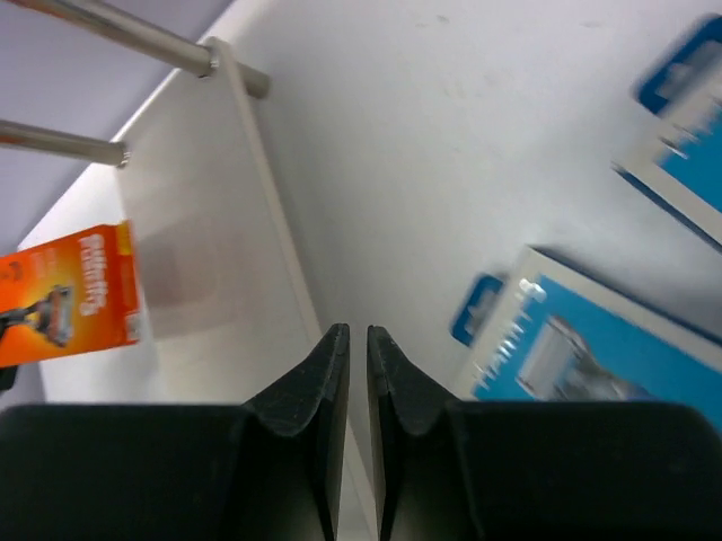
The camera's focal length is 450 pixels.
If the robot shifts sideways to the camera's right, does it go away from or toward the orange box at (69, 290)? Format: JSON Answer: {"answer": "away from"}
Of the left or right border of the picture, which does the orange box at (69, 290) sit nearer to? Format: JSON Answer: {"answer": "left"}
